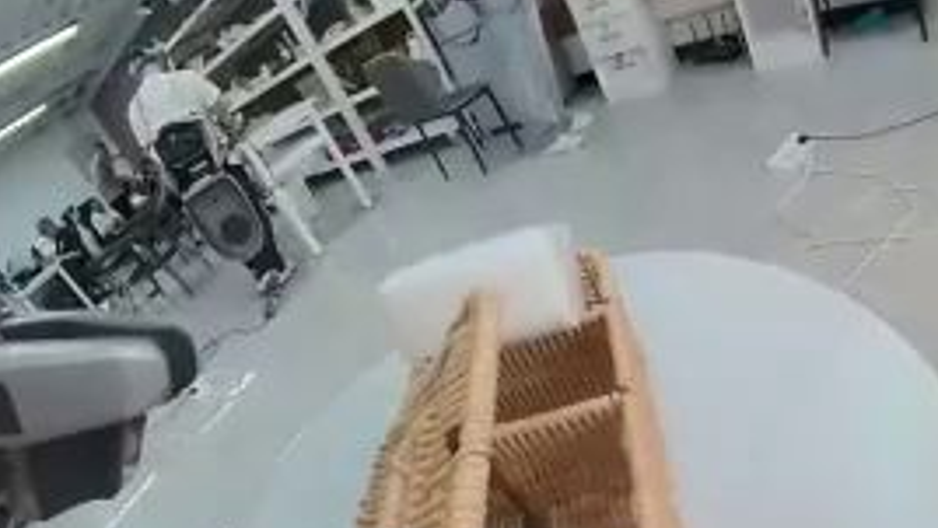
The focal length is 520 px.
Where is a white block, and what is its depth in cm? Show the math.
Location: (495, 274)
Edges: (390, 323), (575, 268)
Apparent size = √((575 - 390)² + (323 - 268)²) = 193 px
True size ≈ 10.4 cm
Distance = focal length × true size / apparent size = 520 × 10.4 / 193 = 28.0 cm
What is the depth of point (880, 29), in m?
2.057
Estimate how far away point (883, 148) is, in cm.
140.7
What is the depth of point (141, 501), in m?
1.801
